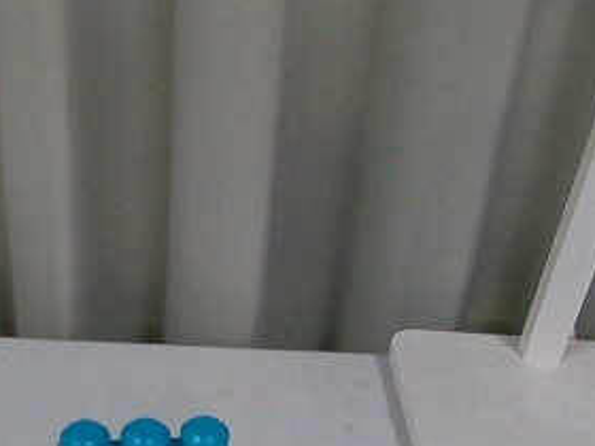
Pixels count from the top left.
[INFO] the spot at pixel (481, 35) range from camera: 23.8 in
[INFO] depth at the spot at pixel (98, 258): 26.1 in
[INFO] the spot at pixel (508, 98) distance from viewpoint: 24.6 in
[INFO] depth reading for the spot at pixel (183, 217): 25.1 in
